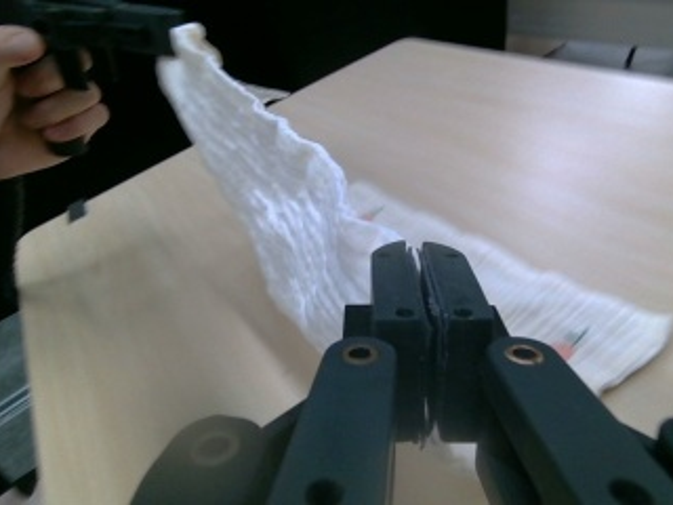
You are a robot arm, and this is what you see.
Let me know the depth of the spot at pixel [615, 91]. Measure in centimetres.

Looks like 42.9 centimetres.

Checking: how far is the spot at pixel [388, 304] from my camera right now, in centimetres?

I'd estimate 8.3 centimetres.

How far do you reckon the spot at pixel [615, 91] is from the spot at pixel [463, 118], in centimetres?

I'd say 14.9 centimetres.

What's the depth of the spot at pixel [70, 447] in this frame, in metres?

It's about 0.303 metres away.

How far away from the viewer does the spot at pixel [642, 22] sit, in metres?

Looks like 1.288 metres.

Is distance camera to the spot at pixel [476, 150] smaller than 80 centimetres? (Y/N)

Y.

